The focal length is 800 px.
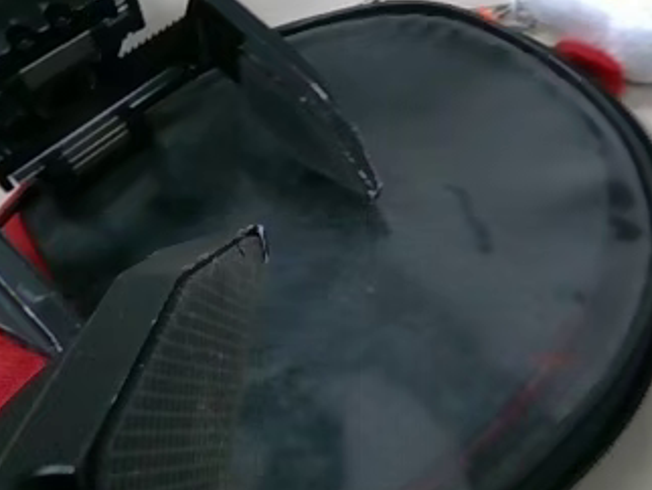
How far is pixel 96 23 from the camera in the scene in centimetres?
19.5

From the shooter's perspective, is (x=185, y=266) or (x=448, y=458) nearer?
(x=185, y=266)

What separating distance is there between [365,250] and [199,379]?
4.97 inches

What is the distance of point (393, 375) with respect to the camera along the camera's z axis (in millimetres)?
187

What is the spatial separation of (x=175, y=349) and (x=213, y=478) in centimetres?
1.8

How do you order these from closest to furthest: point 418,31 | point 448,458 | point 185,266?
point 185,266, point 448,458, point 418,31

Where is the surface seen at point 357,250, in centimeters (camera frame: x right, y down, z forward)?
(0.8, 0.1, 20.8)

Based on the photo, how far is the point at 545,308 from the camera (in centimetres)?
18.8

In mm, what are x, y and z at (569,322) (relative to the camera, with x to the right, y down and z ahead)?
(57, 18, 184)

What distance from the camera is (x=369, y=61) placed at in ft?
0.806

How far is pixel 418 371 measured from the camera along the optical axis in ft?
0.611

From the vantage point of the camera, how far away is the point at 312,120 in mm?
206

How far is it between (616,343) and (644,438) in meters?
0.029

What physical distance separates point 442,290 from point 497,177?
37mm

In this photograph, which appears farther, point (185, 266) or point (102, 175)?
point (102, 175)

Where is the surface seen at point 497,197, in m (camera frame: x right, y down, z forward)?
(0.045, -0.013, 0.208)

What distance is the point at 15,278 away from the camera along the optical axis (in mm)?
176

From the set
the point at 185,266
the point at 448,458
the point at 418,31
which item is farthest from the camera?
the point at 418,31

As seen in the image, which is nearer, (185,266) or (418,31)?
(185,266)

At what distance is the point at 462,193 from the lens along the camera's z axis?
211mm

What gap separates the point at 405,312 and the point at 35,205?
0.340 ft

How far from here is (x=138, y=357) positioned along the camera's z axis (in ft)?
0.237
